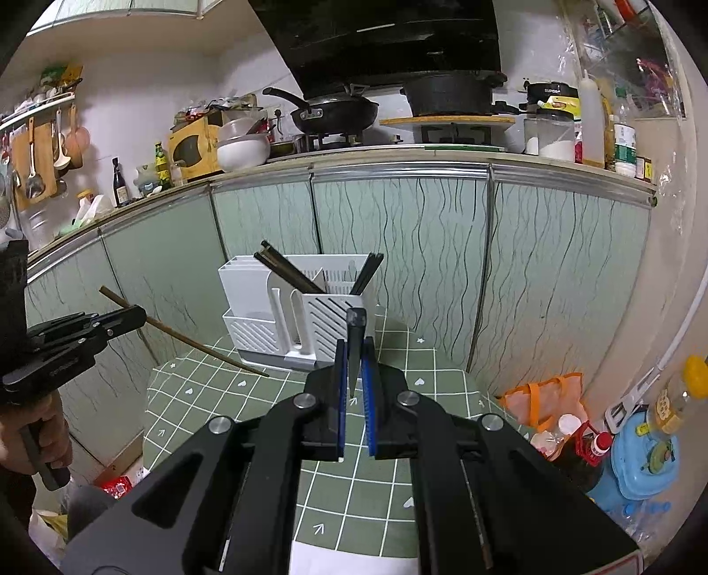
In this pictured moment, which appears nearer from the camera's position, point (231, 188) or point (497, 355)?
point (497, 355)

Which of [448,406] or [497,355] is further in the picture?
[497,355]

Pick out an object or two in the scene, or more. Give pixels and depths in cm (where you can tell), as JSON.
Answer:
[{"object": "orange bag", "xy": [544, 397], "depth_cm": 50.6}, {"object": "black chopstick", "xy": [355, 340], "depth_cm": 11.5}, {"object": "blue container", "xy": [642, 455]}]

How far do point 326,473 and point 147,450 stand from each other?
300mm

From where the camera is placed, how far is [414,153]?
546 millimetres

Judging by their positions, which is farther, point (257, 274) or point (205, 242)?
point (205, 242)

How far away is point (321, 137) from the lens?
86.5 centimetres

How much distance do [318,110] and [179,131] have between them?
0.840m

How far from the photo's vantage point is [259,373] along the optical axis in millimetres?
440

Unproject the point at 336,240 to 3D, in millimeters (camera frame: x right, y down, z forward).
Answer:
(-40, -116, 742)

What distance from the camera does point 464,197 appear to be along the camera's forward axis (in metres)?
0.541

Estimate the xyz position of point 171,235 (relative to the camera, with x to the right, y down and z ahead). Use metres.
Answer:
(-0.604, -0.158, 0.765)

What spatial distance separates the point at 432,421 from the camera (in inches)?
2.71

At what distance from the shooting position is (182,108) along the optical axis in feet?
3.546

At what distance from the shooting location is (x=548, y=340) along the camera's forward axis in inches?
22.52

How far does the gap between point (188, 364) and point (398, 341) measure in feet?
1.387

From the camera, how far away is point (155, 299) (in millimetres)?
732

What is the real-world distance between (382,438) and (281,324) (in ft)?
1.172
